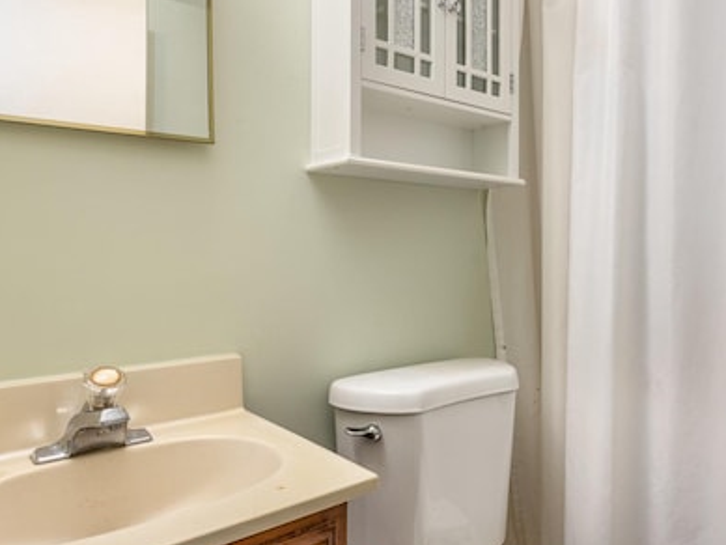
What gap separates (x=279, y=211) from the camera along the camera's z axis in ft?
4.12

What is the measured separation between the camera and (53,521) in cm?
94

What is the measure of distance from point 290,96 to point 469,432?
835 millimetres

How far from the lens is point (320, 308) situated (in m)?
1.32

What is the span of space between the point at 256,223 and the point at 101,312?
33cm

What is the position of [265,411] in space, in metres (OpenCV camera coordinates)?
(-0.20, 0.29, 1.26)

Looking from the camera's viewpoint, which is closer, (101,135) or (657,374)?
(101,135)

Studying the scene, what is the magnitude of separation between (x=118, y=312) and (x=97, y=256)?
0.35 ft

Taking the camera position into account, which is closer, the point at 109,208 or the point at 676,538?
the point at 109,208

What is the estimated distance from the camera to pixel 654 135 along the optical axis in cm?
127

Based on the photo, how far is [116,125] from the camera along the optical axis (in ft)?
3.49

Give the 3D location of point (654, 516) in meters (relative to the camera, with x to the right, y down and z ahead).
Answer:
(0.67, 0.56, 1.29)

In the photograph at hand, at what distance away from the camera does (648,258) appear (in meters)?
1.30

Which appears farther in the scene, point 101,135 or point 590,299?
point 590,299

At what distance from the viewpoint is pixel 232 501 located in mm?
784

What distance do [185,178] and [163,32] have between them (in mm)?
271

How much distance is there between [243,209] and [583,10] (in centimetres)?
97

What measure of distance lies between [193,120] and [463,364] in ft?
2.70

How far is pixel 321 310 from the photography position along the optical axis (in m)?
1.32

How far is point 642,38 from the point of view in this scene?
128cm

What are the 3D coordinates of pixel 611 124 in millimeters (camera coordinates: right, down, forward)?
(590, -352, 1308)
